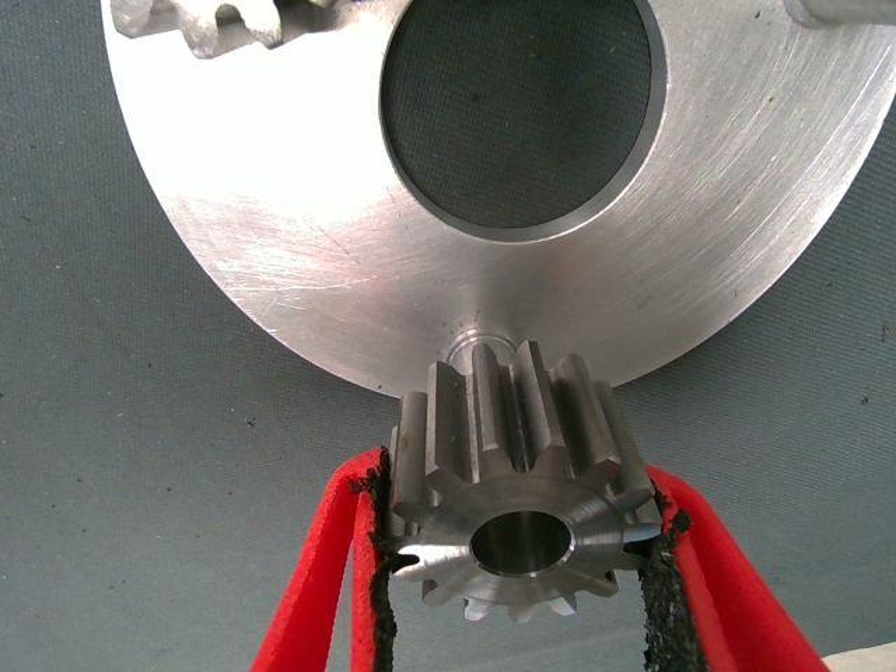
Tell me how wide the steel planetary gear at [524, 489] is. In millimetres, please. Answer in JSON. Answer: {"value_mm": 36}
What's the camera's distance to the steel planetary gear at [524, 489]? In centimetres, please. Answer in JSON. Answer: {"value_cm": 7.4}
